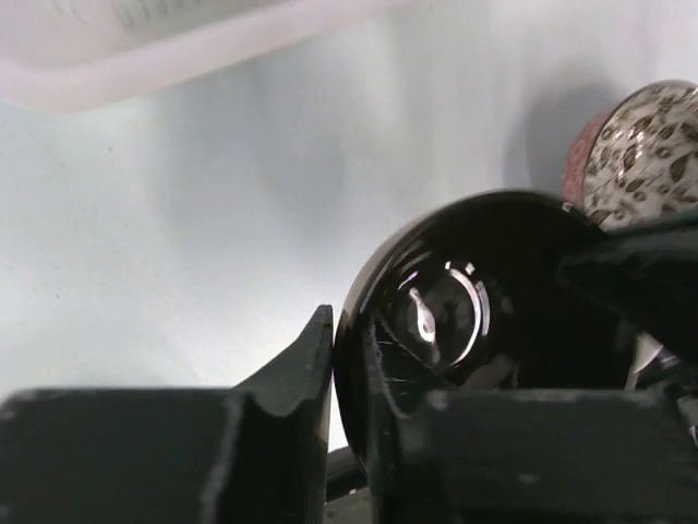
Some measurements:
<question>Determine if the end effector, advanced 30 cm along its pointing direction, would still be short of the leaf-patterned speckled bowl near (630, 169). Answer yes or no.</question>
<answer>No</answer>
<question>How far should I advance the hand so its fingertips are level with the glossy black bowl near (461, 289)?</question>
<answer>2.6 cm</answer>
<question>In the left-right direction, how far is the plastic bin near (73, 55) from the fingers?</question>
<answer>Left 14.2 cm</answer>
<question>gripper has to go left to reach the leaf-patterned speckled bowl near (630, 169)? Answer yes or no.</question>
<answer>No</answer>
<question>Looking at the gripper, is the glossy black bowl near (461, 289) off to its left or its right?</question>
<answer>Right</answer>
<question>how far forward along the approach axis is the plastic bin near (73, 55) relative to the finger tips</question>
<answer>14.2 cm</answer>
